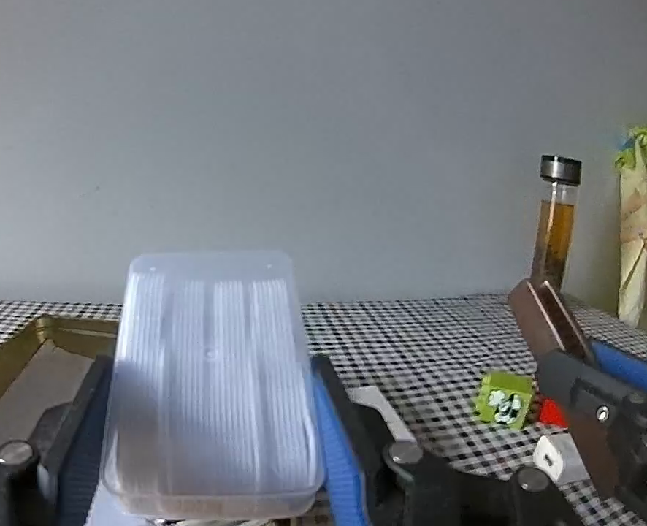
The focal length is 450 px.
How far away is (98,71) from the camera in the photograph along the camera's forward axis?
43.0 cm

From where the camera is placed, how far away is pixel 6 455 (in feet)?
0.21

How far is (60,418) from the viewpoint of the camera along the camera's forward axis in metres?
0.08

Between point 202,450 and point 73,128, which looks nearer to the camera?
point 202,450

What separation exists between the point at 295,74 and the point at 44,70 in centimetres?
30.1

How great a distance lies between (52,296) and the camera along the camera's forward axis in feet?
1.55

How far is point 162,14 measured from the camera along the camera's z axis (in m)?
0.44

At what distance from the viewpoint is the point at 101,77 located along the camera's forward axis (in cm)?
43.3

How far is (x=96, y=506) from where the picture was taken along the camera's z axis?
18.7 cm

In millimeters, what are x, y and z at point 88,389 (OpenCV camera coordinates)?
(-53, 30, 90)

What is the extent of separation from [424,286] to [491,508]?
1.837 ft

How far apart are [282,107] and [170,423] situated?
0.46 metres

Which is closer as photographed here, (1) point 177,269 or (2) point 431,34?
(1) point 177,269

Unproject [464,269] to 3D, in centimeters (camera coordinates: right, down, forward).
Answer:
(21.0, 1.0, 63.7)

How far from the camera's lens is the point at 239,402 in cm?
10.7

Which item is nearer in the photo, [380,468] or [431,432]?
[380,468]

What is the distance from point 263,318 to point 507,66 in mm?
630
